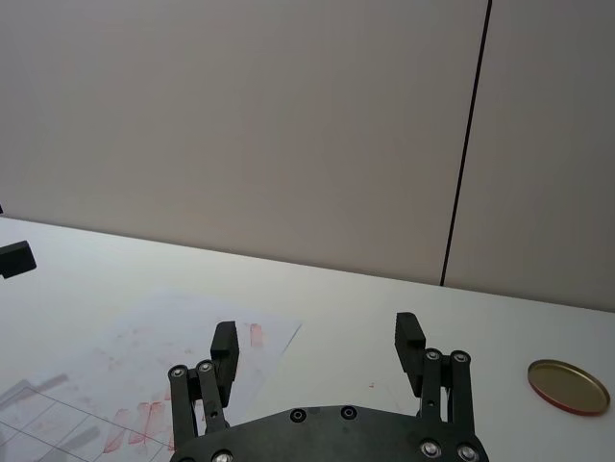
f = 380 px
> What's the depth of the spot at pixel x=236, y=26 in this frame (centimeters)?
45.7 cm
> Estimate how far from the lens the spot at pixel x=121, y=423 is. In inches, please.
12.8 in
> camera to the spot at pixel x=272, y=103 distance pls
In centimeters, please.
48.2 cm
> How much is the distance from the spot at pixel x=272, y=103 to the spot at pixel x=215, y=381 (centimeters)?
41.0 cm
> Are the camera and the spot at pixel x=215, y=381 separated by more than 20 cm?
no
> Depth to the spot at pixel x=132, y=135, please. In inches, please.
22.3 in
